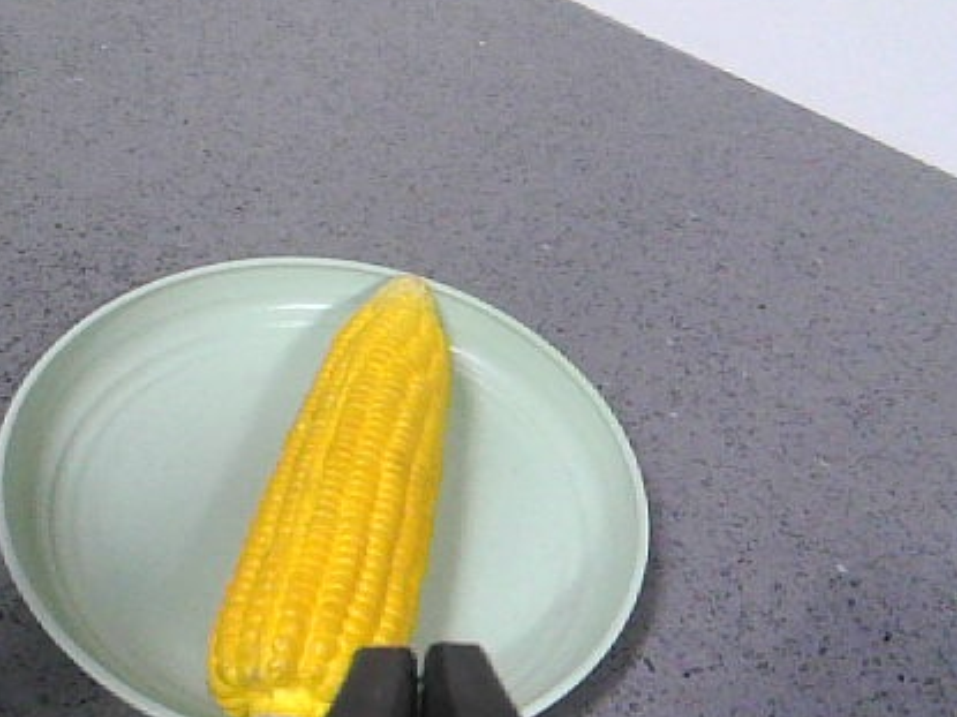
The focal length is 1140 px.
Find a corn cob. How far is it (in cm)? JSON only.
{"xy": [328, 572], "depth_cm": 29.7}
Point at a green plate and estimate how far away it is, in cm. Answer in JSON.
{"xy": [144, 425], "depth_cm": 37.3}
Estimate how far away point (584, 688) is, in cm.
34.5
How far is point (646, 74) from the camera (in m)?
0.608
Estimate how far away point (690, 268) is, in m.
0.499
